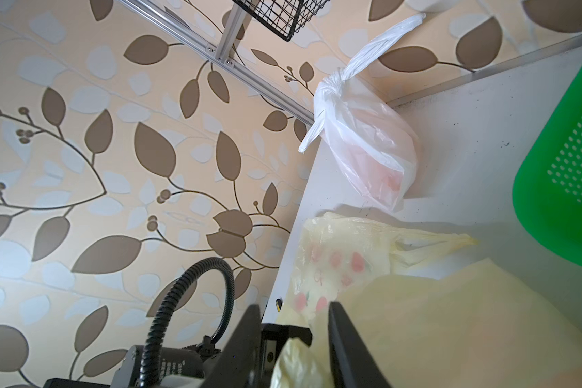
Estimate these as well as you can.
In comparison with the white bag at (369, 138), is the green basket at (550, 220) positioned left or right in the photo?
Right
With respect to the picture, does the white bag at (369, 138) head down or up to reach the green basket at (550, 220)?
Down
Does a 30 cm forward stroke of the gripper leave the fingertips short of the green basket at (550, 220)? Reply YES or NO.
NO
